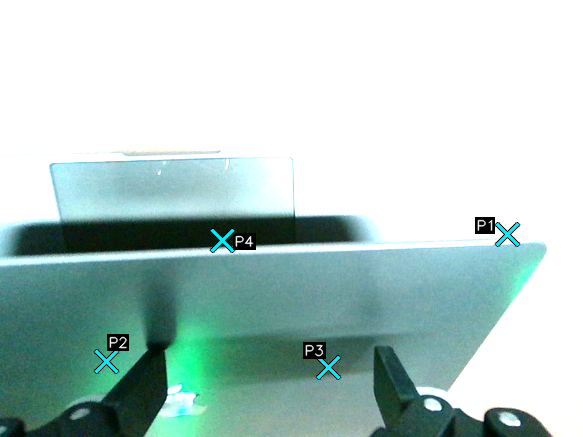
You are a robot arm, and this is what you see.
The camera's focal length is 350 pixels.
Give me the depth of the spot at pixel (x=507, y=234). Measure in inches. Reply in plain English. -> That's 9 inches.
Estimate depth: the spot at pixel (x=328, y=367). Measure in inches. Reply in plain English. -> 6 inches from the camera.
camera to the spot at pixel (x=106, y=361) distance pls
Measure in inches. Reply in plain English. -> Approximately 6 inches.
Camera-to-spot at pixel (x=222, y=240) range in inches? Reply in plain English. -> About 8 inches from the camera.
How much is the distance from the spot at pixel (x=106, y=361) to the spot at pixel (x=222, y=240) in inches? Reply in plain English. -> Close to 4 inches.
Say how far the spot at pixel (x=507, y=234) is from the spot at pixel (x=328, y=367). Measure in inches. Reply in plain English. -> It comes to 6 inches.
